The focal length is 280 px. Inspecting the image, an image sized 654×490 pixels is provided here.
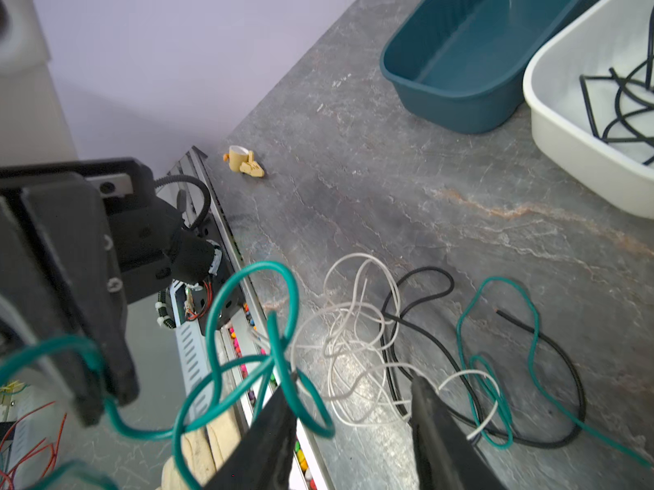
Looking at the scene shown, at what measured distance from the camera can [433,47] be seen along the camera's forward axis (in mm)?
342

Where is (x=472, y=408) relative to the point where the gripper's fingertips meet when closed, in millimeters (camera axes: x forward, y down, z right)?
(105, 68, 102)

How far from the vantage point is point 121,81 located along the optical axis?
0.510 metres

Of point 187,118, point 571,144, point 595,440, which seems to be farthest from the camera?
point 187,118

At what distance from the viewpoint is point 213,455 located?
11.84 inches

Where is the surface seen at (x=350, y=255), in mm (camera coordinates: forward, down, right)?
(311, 10, 29)

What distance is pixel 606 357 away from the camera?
0.564 ft

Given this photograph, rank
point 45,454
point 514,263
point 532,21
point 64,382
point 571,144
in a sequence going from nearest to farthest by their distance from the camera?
point 64,382, point 571,144, point 514,263, point 532,21, point 45,454

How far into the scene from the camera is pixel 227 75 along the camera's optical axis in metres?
0.566

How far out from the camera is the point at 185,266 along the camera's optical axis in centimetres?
37.6

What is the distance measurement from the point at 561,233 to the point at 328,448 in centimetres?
26.4

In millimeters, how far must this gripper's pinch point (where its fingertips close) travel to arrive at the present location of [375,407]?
173

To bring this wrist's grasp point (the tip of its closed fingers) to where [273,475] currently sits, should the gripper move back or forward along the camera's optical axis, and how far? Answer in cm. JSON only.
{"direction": "back", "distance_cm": 2.3}

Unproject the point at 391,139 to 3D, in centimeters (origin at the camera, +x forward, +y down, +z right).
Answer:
(34.3, -12.7, 8.5)

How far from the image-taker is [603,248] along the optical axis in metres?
0.192

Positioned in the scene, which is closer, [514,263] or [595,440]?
[595,440]

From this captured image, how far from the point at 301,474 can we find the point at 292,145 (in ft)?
1.305

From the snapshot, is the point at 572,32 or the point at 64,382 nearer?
the point at 64,382

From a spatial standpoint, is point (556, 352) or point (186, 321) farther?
point (186, 321)

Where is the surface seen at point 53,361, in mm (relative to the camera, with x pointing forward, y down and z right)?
(84, 30, -74)

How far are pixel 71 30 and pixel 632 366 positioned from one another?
756mm

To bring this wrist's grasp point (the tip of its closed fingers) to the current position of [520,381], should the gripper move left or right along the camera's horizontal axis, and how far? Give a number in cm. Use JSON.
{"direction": "right", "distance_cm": 13.5}

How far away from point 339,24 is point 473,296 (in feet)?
1.771

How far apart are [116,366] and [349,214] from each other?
0.271 m

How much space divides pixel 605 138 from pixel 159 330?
1.888ft

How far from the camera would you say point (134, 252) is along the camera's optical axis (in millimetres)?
161

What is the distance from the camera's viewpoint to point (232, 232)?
1.459ft
